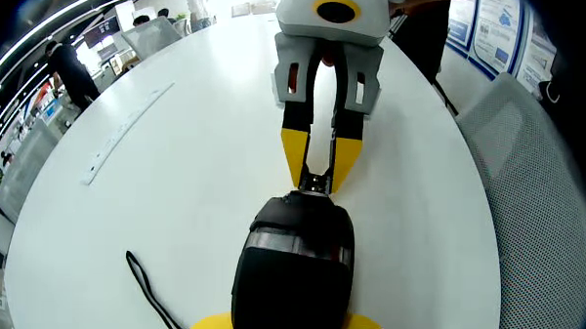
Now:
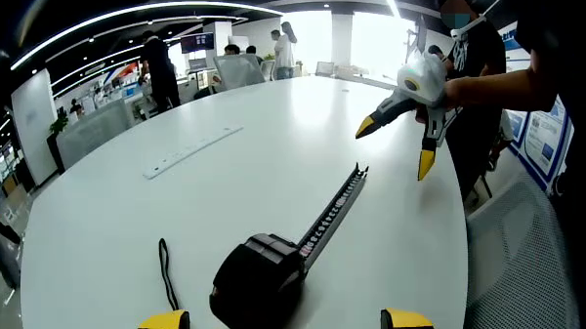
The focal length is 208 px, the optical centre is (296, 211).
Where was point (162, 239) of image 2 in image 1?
[128, 252]
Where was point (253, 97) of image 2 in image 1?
[174, 53]
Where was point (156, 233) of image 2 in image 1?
[118, 248]
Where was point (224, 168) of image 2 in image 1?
[165, 133]
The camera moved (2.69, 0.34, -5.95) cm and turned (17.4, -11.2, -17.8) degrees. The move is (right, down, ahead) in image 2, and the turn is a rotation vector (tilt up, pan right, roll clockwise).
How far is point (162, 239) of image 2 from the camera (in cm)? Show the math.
In image 1: (128, 252)
Lens distortion: too large to triangulate
Depth ≈ 23.0 cm
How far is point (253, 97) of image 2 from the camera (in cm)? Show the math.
In image 1: (174, 53)
Lens distortion: too large to triangulate
Depth ≈ 71.7 cm
